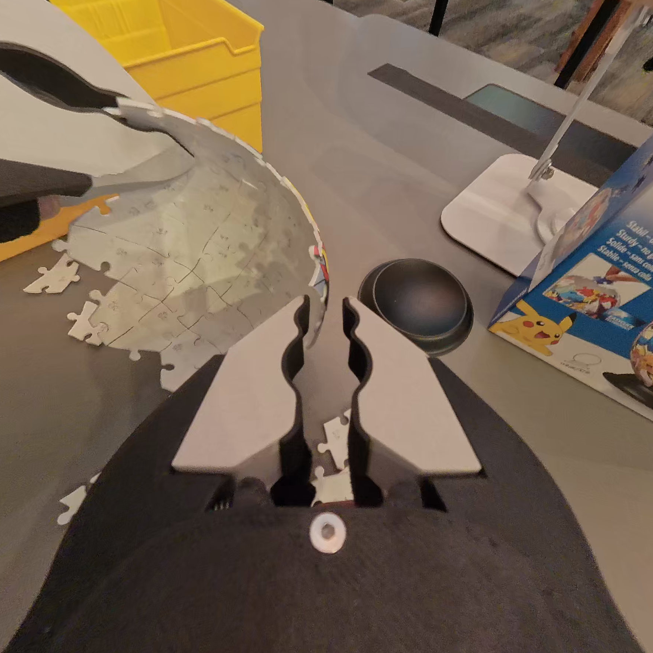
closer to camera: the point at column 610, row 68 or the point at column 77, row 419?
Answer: The point at column 77, row 419
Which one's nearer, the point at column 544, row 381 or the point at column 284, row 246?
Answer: The point at column 284, row 246
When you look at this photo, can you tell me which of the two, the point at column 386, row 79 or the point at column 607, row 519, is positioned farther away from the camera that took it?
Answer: The point at column 386, row 79
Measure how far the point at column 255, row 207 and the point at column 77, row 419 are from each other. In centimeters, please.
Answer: 17.3 cm
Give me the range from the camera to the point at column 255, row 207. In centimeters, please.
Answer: 17.2 cm
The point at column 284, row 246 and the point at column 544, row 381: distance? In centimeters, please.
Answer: 20.3 cm
